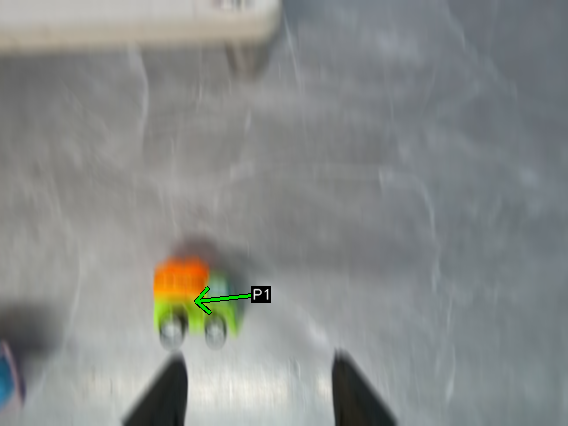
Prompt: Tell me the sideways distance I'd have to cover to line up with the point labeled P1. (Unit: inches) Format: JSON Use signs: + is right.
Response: {"right_in": -1.2}

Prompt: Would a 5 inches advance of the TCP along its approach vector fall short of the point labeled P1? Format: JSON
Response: {"result": false}

